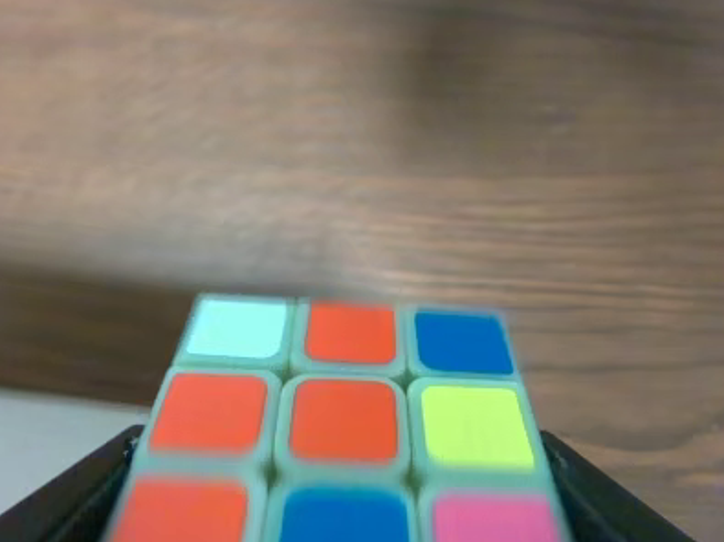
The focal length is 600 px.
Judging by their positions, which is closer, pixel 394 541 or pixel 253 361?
pixel 394 541

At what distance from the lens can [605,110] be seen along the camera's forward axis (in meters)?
0.250

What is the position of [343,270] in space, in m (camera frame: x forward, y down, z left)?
(0.258, 0.000, 0.008)

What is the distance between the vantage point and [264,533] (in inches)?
2.63

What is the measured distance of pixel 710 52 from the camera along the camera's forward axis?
24.7cm

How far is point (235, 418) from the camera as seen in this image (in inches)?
3.16

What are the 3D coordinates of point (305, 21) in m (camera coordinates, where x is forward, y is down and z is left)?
(0.241, -0.103, 0.024)

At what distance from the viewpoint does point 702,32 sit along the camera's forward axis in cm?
24.5

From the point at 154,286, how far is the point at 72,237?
42 millimetres

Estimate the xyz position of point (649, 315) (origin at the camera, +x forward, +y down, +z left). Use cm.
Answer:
(26.4, 1.9, -12.5)

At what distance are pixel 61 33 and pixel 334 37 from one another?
11.4 centimetres

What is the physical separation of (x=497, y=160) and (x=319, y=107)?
3.07 inches

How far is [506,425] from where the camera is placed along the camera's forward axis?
83mm

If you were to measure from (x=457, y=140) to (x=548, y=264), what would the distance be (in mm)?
67

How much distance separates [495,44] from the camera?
0.803ft

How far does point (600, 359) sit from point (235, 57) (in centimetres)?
20.4

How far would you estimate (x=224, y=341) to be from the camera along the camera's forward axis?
93 mm

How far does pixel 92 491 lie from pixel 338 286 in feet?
0.631

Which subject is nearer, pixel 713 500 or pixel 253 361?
pixel 253 361

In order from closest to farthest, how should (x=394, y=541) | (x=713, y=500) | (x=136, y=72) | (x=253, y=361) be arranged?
1. (x=394, y=541)
2. (x=253, y=361)
3. (x=136, y=72)
4. (x=713, y=500)

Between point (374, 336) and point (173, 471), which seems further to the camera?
point (374, 336)

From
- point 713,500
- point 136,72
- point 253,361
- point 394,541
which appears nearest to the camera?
point 394,541

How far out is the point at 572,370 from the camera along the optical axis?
0.268 metres
